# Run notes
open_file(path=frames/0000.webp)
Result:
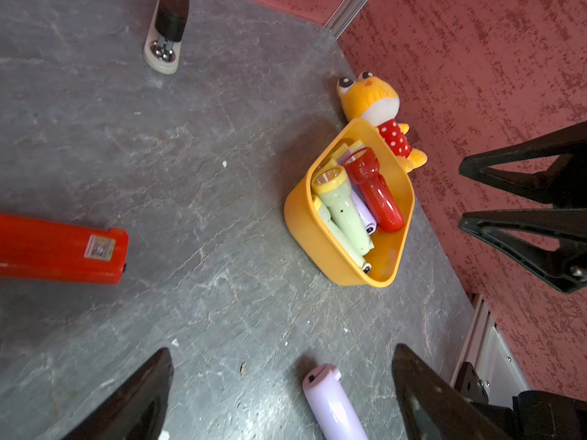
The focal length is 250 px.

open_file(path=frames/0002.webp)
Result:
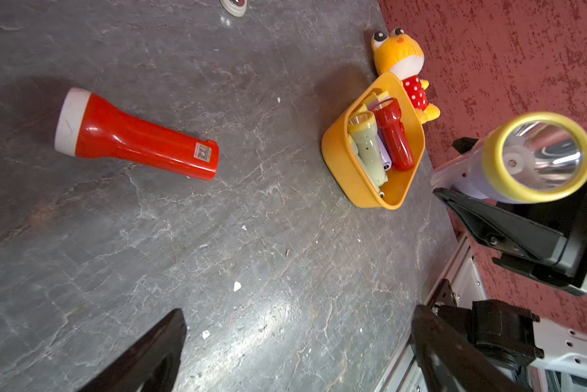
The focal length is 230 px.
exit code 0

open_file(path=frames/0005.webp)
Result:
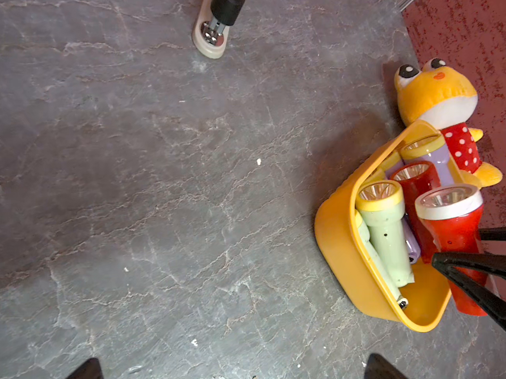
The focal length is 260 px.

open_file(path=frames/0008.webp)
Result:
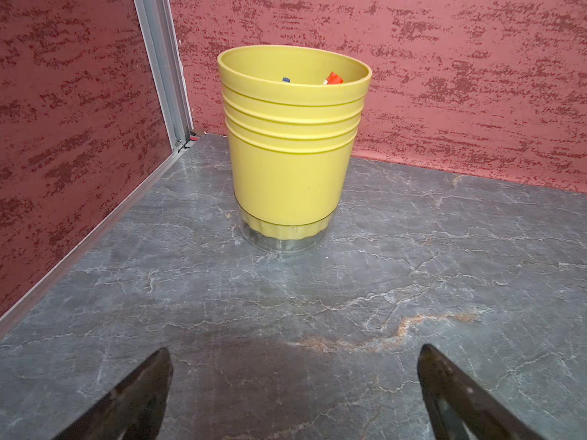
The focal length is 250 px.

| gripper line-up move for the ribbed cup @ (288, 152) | 5 mm to the left / 48 mm up. |
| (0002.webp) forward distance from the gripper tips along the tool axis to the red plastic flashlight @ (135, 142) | 121 mm. |
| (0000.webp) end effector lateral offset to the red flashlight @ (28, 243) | 155 mm to the left. |
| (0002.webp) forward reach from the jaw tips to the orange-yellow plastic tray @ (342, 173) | 257 mm. |
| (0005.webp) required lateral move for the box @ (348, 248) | Right. |
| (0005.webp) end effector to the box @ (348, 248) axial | 156 mm. |
